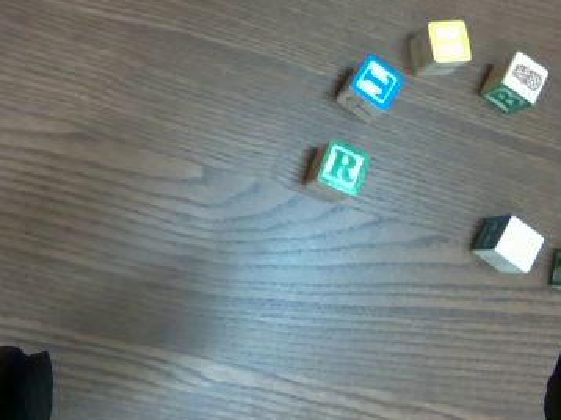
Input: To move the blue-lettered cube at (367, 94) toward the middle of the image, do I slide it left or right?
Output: Left.
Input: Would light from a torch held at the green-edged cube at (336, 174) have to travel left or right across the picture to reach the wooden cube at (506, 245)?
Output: Right.
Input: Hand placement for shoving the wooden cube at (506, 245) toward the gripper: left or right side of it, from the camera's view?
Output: Right.
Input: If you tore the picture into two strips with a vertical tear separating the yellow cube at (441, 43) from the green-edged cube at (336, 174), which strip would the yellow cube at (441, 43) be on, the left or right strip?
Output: Right.
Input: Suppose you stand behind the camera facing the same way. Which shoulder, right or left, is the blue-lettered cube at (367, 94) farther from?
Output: Left.
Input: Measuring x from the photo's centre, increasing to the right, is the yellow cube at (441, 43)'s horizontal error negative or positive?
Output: Positive.
